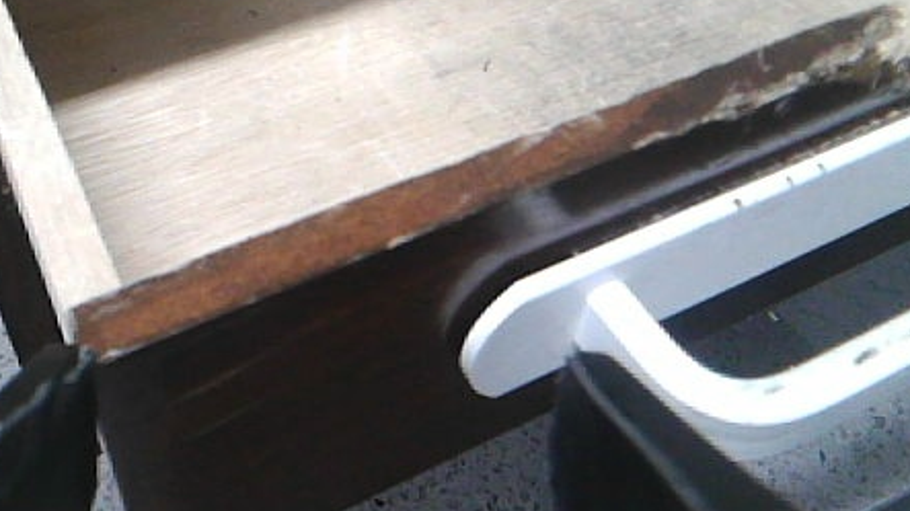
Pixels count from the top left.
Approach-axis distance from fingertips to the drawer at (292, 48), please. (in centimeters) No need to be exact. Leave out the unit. 16
